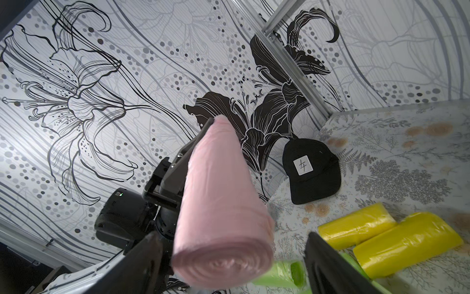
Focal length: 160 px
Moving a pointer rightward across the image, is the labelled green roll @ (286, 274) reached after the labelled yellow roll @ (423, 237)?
No

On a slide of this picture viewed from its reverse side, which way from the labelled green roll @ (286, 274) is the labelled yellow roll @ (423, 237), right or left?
Left

